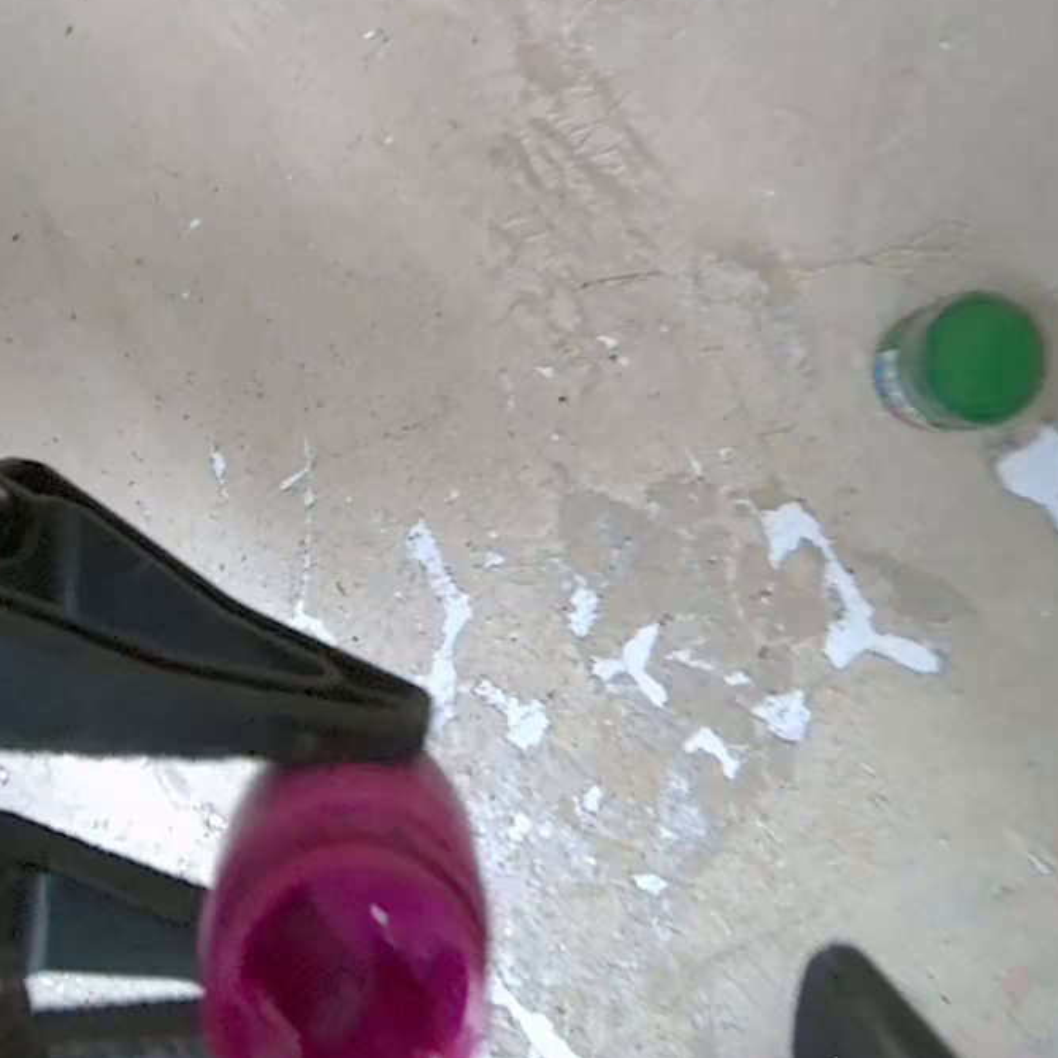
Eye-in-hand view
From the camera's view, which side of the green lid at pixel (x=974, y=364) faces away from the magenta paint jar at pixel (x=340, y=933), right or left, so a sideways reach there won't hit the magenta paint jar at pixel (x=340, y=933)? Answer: Right
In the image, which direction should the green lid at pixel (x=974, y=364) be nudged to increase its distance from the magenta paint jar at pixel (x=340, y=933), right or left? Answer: Right
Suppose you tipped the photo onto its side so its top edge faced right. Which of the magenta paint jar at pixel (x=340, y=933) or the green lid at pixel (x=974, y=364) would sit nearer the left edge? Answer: The magenta paint jar
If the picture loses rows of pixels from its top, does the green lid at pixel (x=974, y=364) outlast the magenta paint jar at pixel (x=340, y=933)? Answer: No
